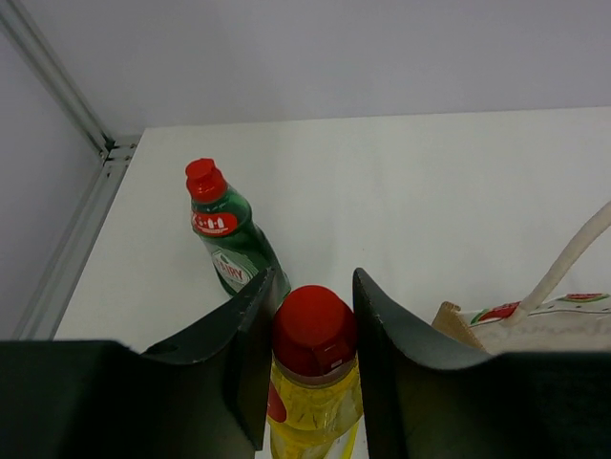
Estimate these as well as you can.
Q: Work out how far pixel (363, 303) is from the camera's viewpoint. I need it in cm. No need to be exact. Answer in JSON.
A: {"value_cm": 11}
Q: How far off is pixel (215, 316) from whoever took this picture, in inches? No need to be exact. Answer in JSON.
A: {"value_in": 4}
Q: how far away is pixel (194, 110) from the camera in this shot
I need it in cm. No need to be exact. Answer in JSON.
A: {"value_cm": 62}
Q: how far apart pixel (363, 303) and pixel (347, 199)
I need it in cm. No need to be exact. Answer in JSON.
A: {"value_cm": 41}
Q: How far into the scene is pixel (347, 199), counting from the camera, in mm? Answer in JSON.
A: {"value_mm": 521}
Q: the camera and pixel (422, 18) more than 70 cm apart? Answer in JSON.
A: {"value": false}
